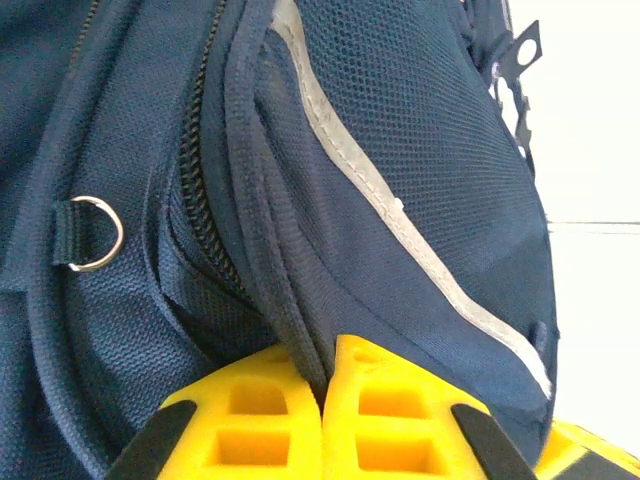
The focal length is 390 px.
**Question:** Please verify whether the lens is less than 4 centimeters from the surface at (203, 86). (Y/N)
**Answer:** N

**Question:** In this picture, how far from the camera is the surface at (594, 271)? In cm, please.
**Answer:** 66.5 centimeters

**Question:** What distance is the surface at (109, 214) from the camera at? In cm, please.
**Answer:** 7.4 centimeters

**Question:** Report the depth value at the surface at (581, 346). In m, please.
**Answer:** 0.628 meters

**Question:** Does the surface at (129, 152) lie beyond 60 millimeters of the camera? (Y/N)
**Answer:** Y

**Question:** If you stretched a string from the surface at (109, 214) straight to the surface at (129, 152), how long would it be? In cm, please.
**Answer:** 1.3 centimeters

